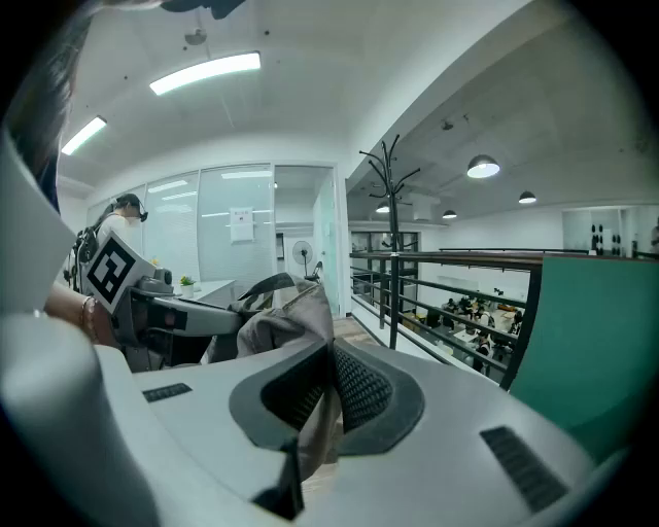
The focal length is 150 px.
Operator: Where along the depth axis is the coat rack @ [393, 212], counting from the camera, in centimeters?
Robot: Approx. 89.9 centimeters
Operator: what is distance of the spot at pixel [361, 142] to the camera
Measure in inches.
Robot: Approx. 65.8 inches
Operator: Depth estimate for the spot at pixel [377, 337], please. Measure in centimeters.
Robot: Approx. 156.2 centimeters
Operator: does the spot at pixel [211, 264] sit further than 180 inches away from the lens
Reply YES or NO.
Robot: NO
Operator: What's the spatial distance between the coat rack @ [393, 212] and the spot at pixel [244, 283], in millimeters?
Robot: Approx. 2053 millimeters
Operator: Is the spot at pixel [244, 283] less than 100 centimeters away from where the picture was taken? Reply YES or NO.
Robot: NO
